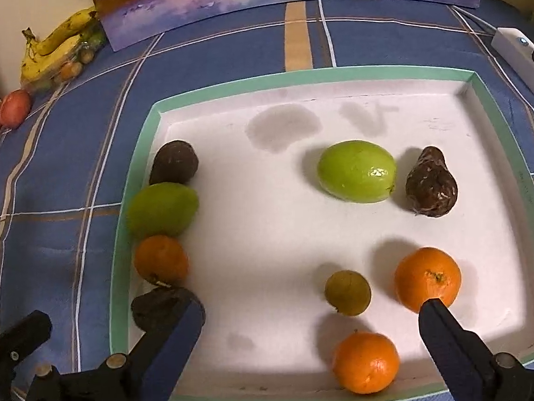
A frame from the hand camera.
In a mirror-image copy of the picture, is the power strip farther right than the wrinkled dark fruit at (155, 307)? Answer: No
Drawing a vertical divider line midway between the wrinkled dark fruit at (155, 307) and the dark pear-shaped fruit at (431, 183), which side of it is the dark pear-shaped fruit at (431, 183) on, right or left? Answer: Right
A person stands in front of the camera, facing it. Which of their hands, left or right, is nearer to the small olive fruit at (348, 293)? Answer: Left
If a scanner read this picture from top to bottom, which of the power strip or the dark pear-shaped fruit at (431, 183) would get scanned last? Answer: The dark pear-shaped fruit
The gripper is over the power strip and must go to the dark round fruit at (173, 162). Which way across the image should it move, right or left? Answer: Left
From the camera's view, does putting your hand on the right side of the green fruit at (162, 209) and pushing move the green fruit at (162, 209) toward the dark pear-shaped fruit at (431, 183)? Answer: No
